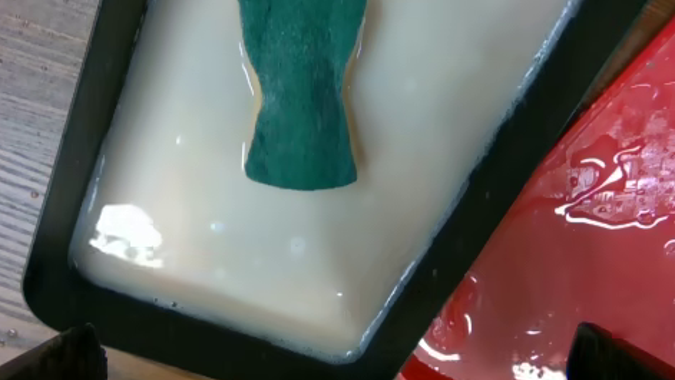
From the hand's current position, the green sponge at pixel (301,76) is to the left.
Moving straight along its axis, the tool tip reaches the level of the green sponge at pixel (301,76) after 5 inches.
